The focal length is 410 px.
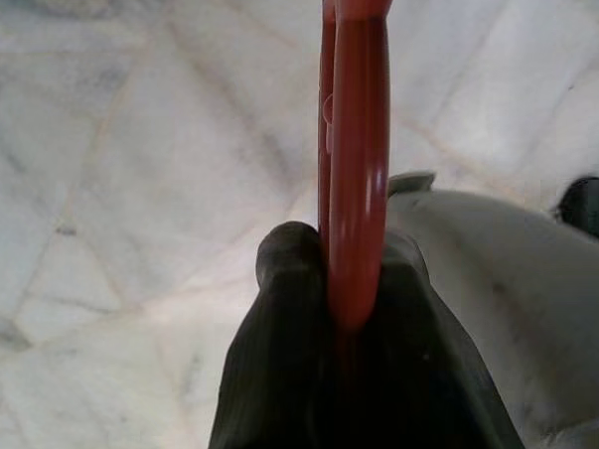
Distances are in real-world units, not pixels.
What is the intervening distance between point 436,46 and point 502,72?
0.100 meters

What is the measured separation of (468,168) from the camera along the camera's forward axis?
59.7 cm

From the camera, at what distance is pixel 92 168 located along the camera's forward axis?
2.078 ft

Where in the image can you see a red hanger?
(355, 138)

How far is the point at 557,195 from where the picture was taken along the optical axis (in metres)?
0.600

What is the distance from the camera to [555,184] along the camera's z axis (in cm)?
59.6

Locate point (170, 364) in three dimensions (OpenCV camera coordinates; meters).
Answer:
(-0.227, 0.246, 0.715)

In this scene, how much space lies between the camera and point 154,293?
2.225ft

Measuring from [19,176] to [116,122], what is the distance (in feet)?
0.614

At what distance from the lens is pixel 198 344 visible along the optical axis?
69.9 centimetres

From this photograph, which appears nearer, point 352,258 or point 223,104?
point 352,258

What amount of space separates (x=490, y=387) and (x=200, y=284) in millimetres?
644

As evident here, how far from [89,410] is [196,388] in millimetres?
225

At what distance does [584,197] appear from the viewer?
1.958 feet

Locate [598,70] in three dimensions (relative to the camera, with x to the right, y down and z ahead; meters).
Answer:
(0.415, -0.214, 0.556)

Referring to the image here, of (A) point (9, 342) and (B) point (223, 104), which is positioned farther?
(A) point (9, 342)

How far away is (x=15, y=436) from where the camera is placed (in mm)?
809

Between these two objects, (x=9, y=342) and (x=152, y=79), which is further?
(x=9, y=342)
